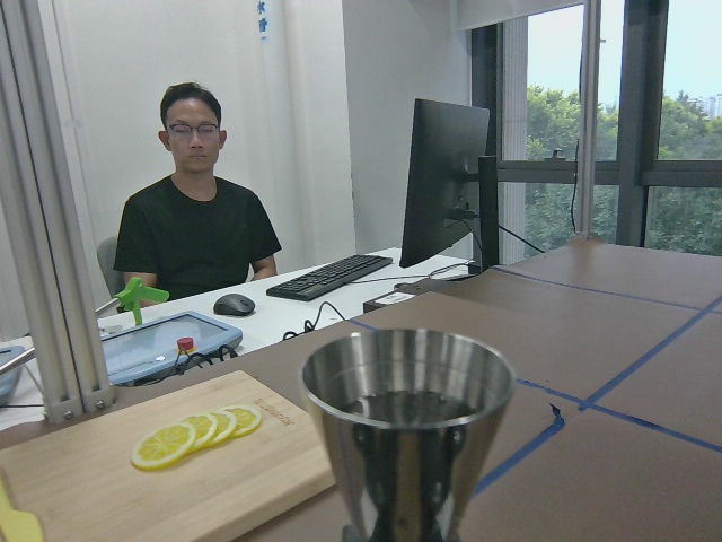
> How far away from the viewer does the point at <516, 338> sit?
about 749 millimeters
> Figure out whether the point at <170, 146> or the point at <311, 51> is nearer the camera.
the point at <170, 146>
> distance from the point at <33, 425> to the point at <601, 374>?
about 640 millimeters
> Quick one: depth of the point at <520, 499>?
about 420 millimeters
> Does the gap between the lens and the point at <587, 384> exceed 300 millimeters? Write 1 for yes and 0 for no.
1
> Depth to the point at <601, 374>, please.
about 627 millimeters
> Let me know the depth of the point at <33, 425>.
about 552 millimeters
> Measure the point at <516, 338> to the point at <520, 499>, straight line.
about 353 millimeters
